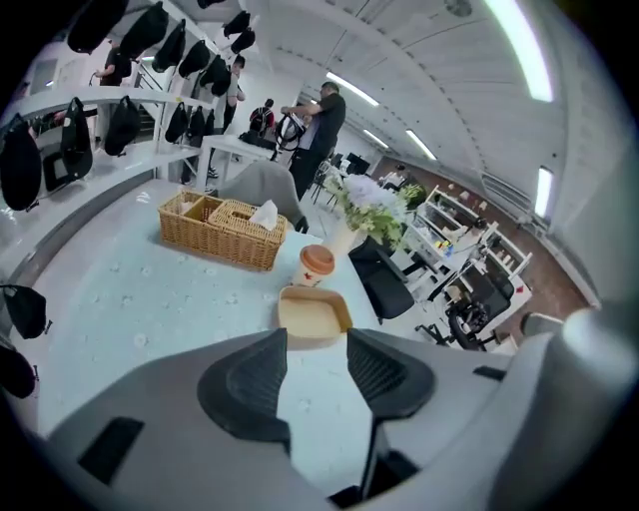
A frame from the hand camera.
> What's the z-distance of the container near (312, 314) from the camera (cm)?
35.0 centimeters
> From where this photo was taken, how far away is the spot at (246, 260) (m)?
0.363 meters
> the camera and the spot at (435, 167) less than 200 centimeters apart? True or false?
False
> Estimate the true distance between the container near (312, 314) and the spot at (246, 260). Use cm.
21.2 centimeters
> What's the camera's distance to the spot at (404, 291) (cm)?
109.9 centimeters
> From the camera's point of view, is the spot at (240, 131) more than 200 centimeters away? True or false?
True
